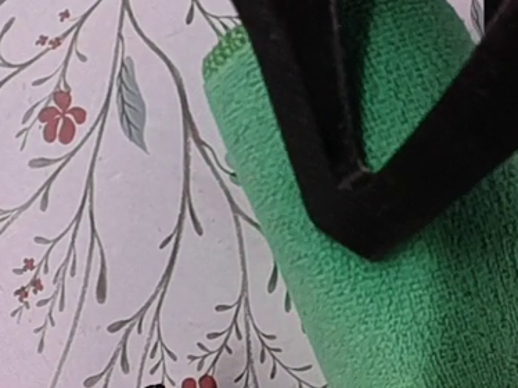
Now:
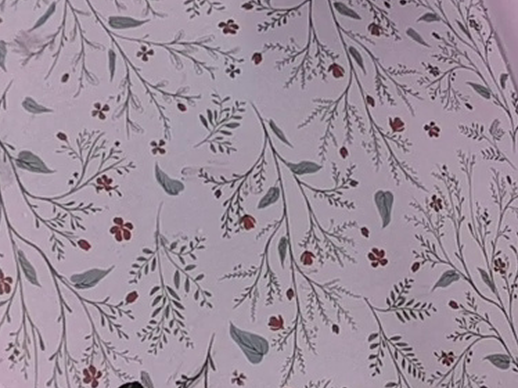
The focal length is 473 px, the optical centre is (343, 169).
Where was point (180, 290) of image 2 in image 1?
hidden
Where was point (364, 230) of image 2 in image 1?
out of view
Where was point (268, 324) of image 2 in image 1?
out of view
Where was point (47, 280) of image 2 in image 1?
[168, 143]
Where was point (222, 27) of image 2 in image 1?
out of view
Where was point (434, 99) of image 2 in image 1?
out of view
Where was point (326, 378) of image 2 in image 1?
out of view
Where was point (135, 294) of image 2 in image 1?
hidden
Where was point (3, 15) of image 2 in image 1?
out of view
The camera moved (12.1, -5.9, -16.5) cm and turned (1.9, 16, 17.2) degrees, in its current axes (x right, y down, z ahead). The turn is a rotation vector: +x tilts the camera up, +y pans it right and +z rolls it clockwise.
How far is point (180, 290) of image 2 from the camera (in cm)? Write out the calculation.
Same point in image 1: hidden, so can't triangulate
Estimated depth: about 30.9 cm
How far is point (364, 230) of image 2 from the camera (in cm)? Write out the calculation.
Same point in image 1: out of view, so can't triangulate
Estimated depth: about 38.3 cm
